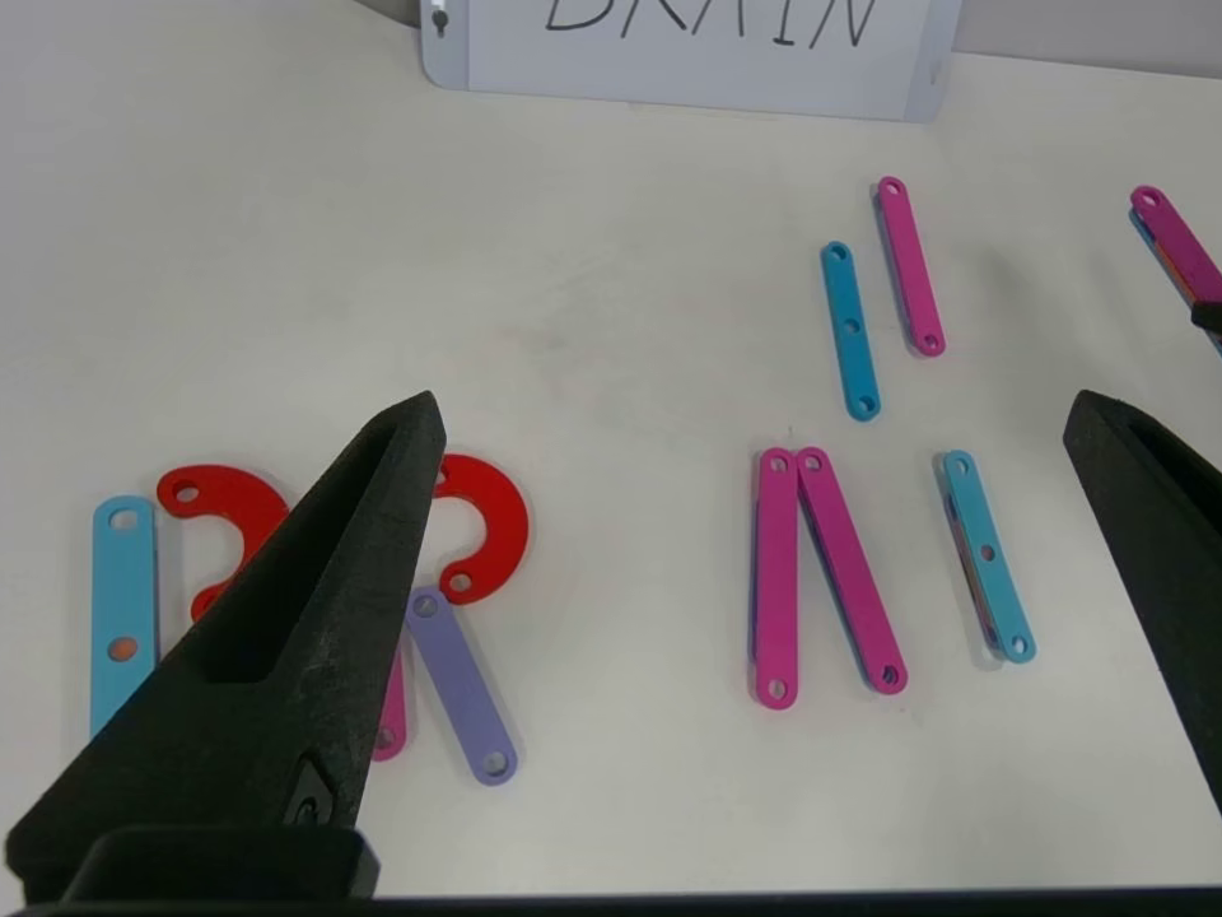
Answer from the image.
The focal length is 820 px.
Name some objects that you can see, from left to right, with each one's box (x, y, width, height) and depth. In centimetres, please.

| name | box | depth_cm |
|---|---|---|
| blue plastic strip | [90, 495, 68, 241] | 30.3 |
| red curved plastic piece | [157, 465, 132, 157] | 33.6 |
| purple plastic strip | [406, 587, 111, 199] | 33.2 |
| whiteboard | [420, 0, 541, 122] | 54.1 |
| red curved plastic piece | [434, 453, 94, 152] | 35.7 |
| blue plastic strip | [821, 242, 61, 180] | 46.7 |
| blue plastic strip | [942, 451, 95, 213] | 43.5 |

